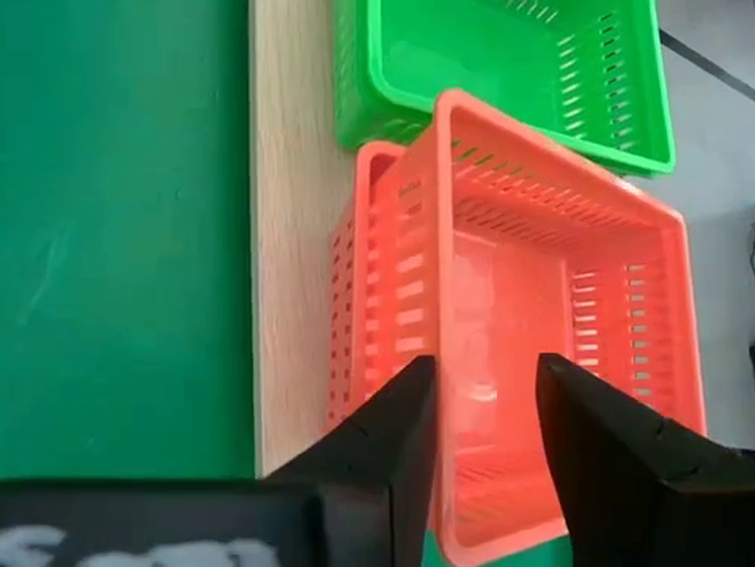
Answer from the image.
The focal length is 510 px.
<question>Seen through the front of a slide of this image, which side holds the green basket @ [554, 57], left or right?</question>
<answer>right</answer>
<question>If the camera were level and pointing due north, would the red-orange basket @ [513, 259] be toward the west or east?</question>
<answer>east</answer>
